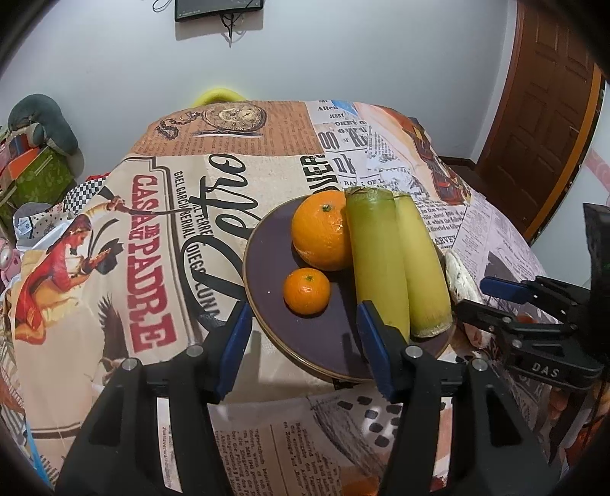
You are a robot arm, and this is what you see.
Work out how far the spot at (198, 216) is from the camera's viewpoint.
241 mm
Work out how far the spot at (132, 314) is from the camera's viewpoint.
144 mm
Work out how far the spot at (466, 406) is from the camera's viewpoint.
46 mm
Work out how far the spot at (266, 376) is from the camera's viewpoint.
142 mm
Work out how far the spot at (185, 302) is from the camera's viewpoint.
164 mm
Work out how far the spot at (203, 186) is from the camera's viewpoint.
282 mm
